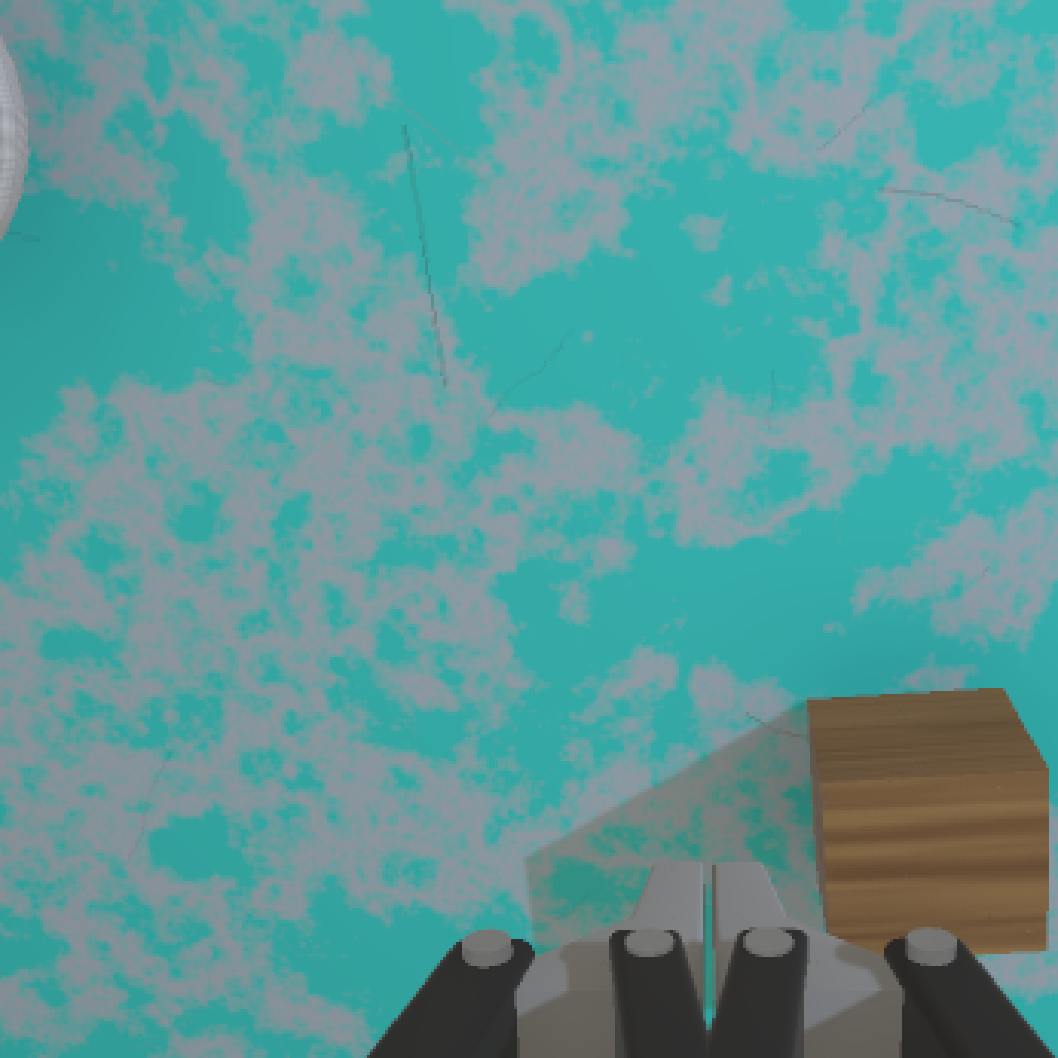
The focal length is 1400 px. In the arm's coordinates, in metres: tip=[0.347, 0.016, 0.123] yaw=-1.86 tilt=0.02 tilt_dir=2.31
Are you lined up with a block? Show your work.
Block: at (931, 821)
Where the gripper would land: (715, 593)
Offset right in the image: about 0.039 m
Offset up in the image: about -0.030 m
Image right, in the arm's axes = (cos(yaw), sin(yaw)) = (cos(-1.86), sin(-1.86)) = (-0.285, -0.958)
Image up, in the arm's axes = (-sin(yaw), cos(yaw)) = (0.958, -0.285)
Move = offset right * image right + offset up * image up = 0.039 * (-0.285, -0.958) + (-0.030) * (0.958, -0.285) = (-0.040, -0.029) m
New position = tip + move = (0.347, 0.016) + (-0.040, -0.029) = (0.307, -0.013) m
Length of the move = sqrt((-0.040)^2 + (-0.029)^2) = 0.049 m
Lined up (within 0.02 m)? 0.049 >= 0.02, so no
